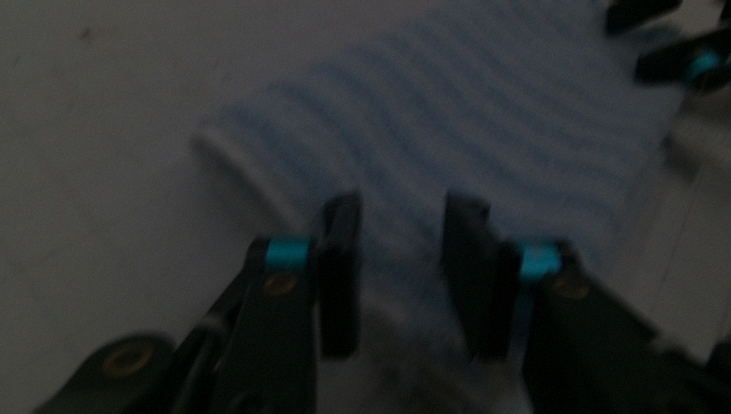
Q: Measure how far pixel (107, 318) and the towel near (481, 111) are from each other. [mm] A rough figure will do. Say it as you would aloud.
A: One hundred sixty-three millimetres
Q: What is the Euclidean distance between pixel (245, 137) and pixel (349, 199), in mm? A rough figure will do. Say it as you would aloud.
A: Thirty-five millimetres
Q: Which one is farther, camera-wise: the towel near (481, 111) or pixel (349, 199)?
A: The towel near (481, 111)
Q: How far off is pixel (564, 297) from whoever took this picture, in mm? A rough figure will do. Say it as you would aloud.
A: Sixty-four millimetres
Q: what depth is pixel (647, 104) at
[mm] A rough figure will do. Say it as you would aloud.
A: One hundred eighty-three millimetres
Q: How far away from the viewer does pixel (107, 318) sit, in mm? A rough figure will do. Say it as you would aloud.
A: Ninety-six millimetres
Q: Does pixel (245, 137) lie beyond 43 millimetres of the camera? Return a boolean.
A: True
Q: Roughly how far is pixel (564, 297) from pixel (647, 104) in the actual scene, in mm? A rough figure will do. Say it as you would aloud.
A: One hundred seventy-two millimetres
